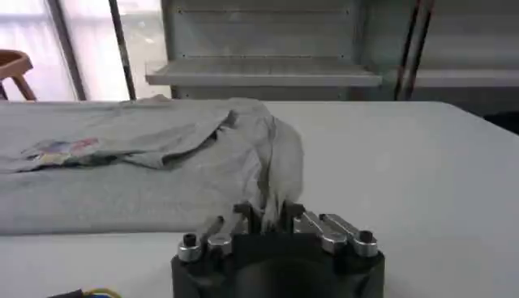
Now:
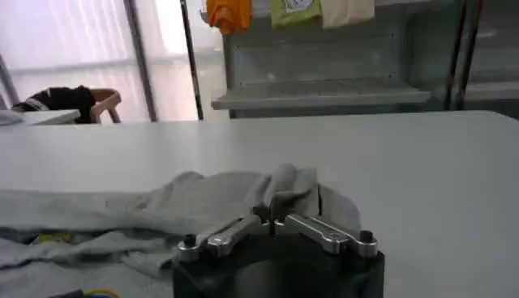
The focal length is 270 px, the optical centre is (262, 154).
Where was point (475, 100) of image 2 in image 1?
[424, 86]
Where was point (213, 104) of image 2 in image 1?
[149, 78]
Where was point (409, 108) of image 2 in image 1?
[360, 92]
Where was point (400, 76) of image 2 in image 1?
[352, 57]
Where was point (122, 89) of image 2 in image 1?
[33, 52]
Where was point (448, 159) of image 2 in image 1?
[416, 167]
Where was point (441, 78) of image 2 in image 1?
[393, 62]
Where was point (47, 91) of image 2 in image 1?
out of view
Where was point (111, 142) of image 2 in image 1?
out of view
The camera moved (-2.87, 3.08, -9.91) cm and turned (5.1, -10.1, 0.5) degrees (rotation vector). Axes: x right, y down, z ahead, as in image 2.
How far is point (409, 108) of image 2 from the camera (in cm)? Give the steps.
In image 1: (360, 92)
Lens distortion: small
Corrected for the turn = (360, 92) rotated by (-5.1, 10.1, -0.5) degrees = (415, 112)
Shift in x = 415 - 409 = 6 px, too small to triangulate
Estimated depth: about 127.9 cm
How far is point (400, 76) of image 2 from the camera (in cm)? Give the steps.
In image 1: (352, 57)
Lens distortion: small
Corrected for the turn = (352, 57) rotated by (-5.1, 10.1, -0.5) degrees = (404, 76)
Shift in x = 404 - 400 = 4 px, too small to triangulate
Estimated depth: about 134.8 cm
